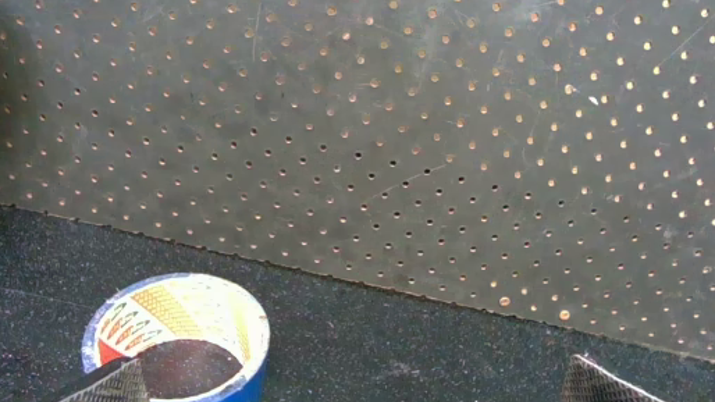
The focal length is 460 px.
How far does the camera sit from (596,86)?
0.312m

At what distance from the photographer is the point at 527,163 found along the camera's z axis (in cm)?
33.3

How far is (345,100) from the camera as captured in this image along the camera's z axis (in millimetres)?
325

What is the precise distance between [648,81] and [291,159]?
254 mm

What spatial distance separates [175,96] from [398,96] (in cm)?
16.1

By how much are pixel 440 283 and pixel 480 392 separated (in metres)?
0.095

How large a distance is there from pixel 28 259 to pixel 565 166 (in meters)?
0.395

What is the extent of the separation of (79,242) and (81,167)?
61 millimetres

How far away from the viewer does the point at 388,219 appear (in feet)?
1.169

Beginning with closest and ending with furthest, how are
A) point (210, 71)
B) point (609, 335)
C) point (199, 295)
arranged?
point (199, 295) → point (210, 71) → point (609, 335)

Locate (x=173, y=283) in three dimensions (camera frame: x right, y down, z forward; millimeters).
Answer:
(-106, 47, 258)

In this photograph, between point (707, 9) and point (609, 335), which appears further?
point (609, 335)

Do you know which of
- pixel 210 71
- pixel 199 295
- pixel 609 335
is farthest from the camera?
pixel 609 335

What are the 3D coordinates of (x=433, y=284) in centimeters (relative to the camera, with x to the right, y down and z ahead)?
(6.3, 7.0, 37.5)

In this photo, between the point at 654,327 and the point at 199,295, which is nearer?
the point at 199,295

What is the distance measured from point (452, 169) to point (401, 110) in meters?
0.058

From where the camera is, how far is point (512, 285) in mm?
371

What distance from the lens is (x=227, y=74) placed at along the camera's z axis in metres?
0.324

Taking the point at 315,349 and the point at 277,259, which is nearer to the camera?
the point at 315,349

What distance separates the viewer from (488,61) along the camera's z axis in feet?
1.016

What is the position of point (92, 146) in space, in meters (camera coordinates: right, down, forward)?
(-0.206, -0.042, 0.354)

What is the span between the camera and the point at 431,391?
300 millimetres

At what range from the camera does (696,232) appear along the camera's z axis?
346 mm
